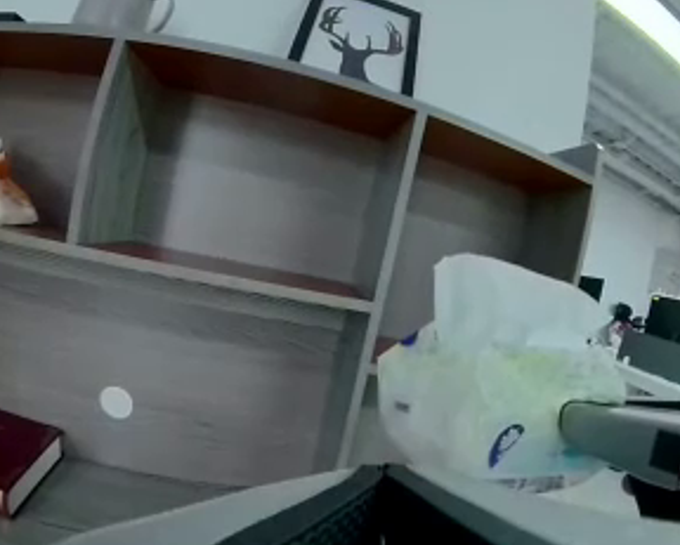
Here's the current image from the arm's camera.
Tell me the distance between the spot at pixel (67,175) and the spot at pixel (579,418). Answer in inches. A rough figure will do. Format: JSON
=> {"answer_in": 23}
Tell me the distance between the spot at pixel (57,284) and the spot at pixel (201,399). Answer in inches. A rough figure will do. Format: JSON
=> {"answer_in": 10}
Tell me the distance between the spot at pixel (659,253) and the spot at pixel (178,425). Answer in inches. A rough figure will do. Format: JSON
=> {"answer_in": 206}
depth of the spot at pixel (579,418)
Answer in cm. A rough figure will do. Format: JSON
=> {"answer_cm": 15}
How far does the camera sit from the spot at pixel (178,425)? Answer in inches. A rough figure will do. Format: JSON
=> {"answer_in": 18}
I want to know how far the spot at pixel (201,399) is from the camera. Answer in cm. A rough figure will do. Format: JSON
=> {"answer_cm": 47}
